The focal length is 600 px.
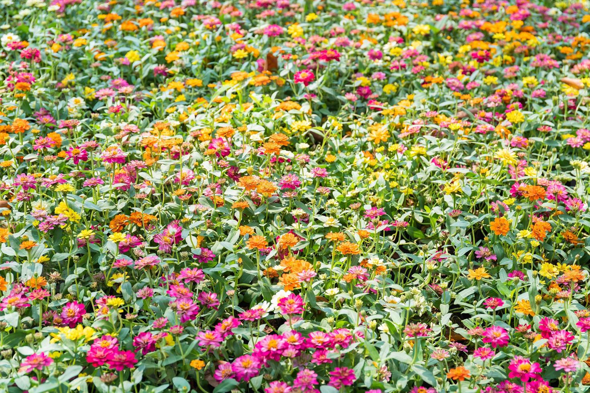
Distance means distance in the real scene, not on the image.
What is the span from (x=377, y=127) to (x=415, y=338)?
1.72 meters

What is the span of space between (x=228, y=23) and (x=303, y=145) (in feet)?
7.57

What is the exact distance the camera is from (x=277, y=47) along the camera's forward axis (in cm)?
461

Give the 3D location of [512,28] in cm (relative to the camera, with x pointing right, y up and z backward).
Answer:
(199, 155, -552)

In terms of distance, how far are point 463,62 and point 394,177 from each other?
6.30ft

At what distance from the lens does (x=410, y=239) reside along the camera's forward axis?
10.4ft

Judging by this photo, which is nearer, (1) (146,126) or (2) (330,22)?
(1) (146,126)

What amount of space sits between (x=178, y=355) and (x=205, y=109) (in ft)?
6.81

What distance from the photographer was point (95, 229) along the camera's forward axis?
284 cm

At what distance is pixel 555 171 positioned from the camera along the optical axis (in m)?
3.68

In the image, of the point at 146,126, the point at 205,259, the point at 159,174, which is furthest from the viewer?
the point at 146,126

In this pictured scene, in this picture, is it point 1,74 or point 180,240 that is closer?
point 180,240

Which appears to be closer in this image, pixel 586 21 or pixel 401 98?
pixel 401 98

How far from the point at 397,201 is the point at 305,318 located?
103 cm

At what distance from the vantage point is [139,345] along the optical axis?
218 cm

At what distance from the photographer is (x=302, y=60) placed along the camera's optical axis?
443 cm

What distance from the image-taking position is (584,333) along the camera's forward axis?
2.47m

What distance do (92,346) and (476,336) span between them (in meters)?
1.42

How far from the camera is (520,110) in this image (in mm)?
4145

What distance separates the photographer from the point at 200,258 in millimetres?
2598

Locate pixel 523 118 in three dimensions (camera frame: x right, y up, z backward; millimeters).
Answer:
(1434, 489, -3766)

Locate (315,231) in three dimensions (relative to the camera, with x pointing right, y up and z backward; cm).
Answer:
(10, -17, -296)

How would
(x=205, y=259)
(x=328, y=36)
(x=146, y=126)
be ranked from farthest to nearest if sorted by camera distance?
(x=328, y=36) > (x=146, y=126) > (x=205, y=259)
